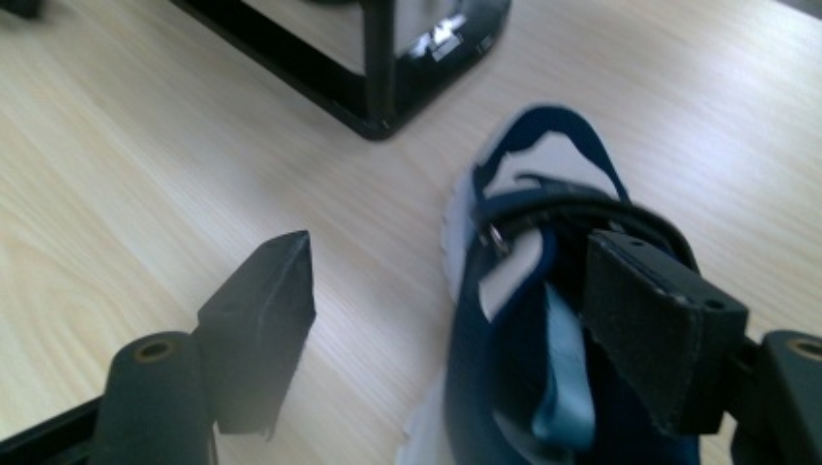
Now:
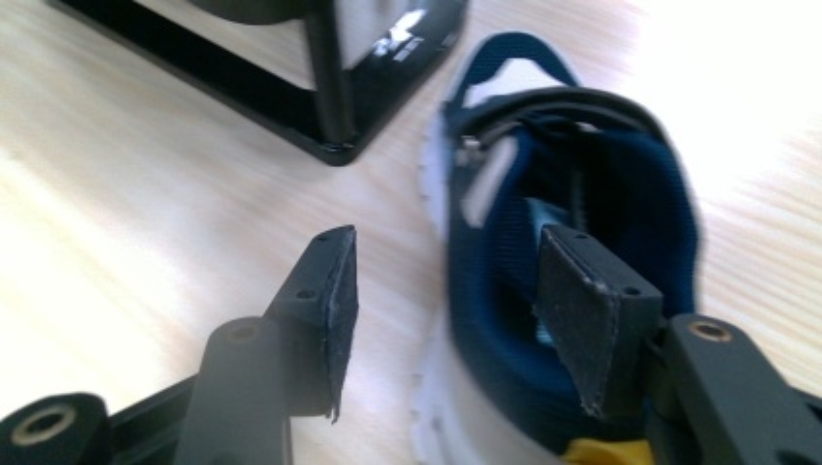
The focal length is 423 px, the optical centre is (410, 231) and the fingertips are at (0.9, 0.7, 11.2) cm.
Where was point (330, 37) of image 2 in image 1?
[384, 26]
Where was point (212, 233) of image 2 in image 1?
[260, 186]
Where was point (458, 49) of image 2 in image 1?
[495, 53]
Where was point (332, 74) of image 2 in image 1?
[382, 62]
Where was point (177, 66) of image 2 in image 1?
[242, 40]
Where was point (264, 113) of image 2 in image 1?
[314, 88]
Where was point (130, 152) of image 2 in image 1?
[194, 110]
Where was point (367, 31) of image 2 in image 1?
[413, 27]
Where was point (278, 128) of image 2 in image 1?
[325, 104]
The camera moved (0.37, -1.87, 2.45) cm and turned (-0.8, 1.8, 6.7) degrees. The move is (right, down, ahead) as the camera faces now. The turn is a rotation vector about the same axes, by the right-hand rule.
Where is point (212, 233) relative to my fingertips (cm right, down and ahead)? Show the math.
In image 1: (260, 186)
Lens distortion: small
Corrected for the turn = (260, 186) rotated by (0.8, -1.8, -6.7) degrees = (240, 198)
Parallax in y = 198 - 233 = -35 px
Pixels from centre = 198 - 231 = -33 px
Depth = (focal length × move down - pixels from centre × move ahead) / parallax = (423 × (-1.87) - (-33) × 2.45) / (-35) = (-791.01 - (-80.85)) / (-35) = -710.16 / (-35) = 20.3 cm
Right of the camera = (x - centre x) × depth / focal length = (212 - 410) × 20.3 / 423 = -9.5 cm
Down from the camera = (y - centre y) × depth / focal length = (233 - 231) × 20.3 / 423 = 0.1 cm
Offset = (right, down, depth) - fingertips = (-9.5, 0.1, 20.3) - (0.9, 0.7, 11.2) = (-10.4, -0.6, 9.1) cm
Would the fingertips close on that exact spot? no
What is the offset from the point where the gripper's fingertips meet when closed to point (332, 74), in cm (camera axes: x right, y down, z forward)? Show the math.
In image 1: (382, 62)
Lens distortion: small
Corrected for the turn = (382, 62) rotated by (0.8, -1.8, -6.7) degrees = (348, 60)
Parallax in x = 348 - 332 = 16 px
Pixels from centre = 348 - 410 = -62 px
Depth = (focal length × move right - pixels from centre × move ahead) / parallax = (423 × 0.37 - (-62) × 2.45) / 16 = (156.51 - (-151.9)) / 16 = 308.41 / 16 = 19.3 cm
Right of the camera = (x - centre x) × depth / focal length = (332 - 410) × 19.3 / 423 = -3.6 cm
Down from the camera = (y - centre y) × depth / focal length = (74 - 231) × 19.3 / 423 = -7.2 cm
Offset = (right, down, depth) - fingertips = (-3.6, -7.2, 19.3) - (0.9, 0.7, 11.2) = (-4.5, -7.9, 8.1) cm
Would the fingertips close on that exact spot? no
